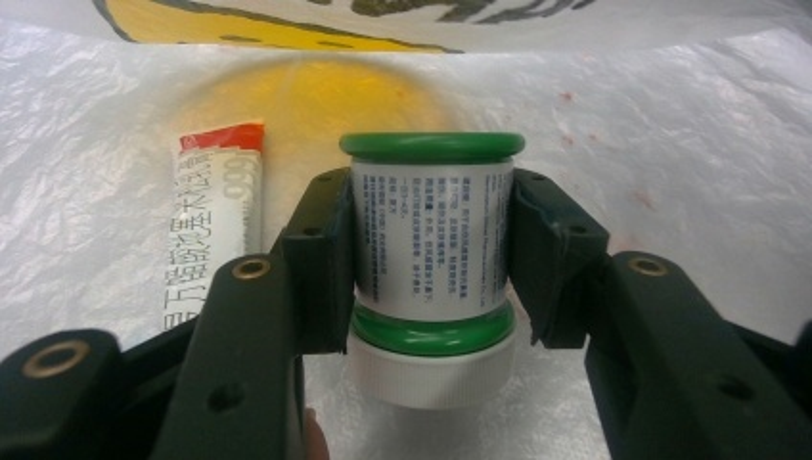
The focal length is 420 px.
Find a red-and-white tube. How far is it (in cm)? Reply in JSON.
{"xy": [215, 209], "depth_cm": 12.4}
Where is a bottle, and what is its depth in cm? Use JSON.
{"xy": [431, 238], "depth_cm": 8.6}
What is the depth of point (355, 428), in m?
0.10
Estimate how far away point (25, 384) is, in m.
0.05
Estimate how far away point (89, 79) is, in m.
0.16
